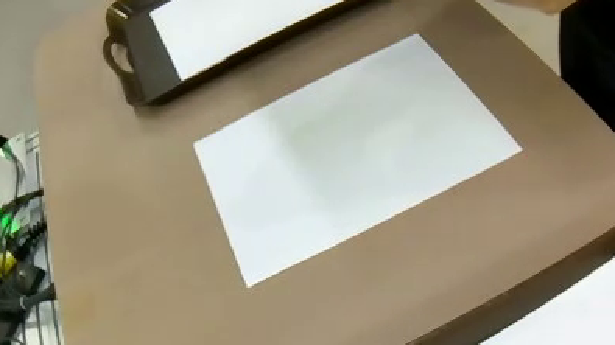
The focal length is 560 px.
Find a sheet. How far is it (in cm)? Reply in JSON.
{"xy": [388, 131], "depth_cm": 55.7}
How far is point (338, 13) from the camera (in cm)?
67.1
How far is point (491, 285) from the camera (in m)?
0.439
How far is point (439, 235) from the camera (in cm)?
47.9
